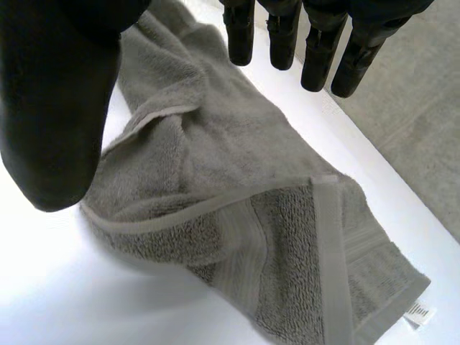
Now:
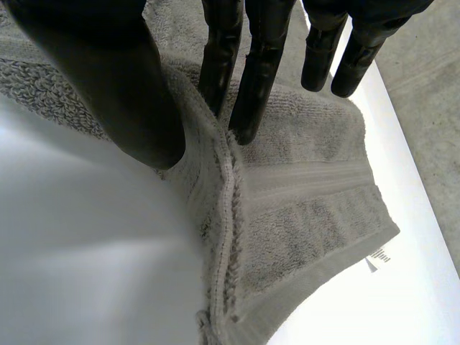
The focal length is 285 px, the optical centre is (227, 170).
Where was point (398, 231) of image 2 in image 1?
[429, 281]
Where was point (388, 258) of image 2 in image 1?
[426, 311]
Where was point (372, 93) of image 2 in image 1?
[363, 156]
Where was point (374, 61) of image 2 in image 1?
[357, 127]
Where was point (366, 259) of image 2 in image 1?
[404, 317]
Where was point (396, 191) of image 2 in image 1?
[415, 240]
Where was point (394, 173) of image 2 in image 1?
[407, 223]
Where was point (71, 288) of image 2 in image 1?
out of view
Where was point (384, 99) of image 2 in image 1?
[376, 157]
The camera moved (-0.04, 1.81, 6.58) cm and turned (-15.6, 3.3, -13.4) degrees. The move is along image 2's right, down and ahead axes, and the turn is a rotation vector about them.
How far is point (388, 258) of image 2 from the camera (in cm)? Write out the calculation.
In image 1: (426, 311)
Lens distortion: small
With the camera's turn undone = (426, 311) rotated by (15.6, -3.3, 13.4) degrees = (360, 255)
Parallax in x = 360 - 388 = -28 px
Pixels from centre = 360 - 227 = 133 px
Depth = (focal length * move right - pixels from centre * move ahead) / parallax = (285 * (-0.04) - 133 * 6.58) / (-28) = (-11.4 - 875.14) / (-28) = -886.54 / (-28) = 31.7 cm
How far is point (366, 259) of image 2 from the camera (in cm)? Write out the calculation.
In image 1: (404, 317)
Lens distortion: small
With the camera's turn undone = (404, 317) rotated by (15.6, -3.3, 13.4) degrees = (340, 256)
Parallax in x = 340 - 366 = -26 px
Pixels from centre = 340 - 227 = 113 px
Depth = (focal length * move right - pixels from centre * move ahead) / parallax = (285 * (-0.04) - 113 * 6.58) / (-26) = (-11.4 - 743.54) / (-26) = -754.94 / (-26) = 29.0 cm
